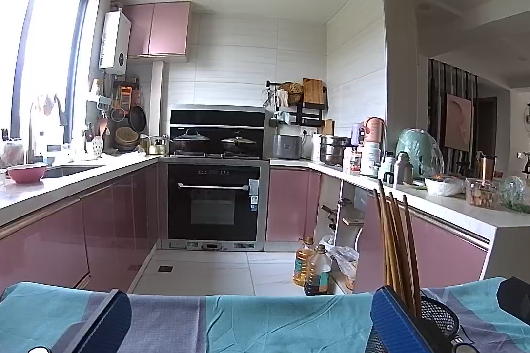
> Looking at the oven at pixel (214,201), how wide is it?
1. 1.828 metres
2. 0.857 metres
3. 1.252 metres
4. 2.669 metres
2
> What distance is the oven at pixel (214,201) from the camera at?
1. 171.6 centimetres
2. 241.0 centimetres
2
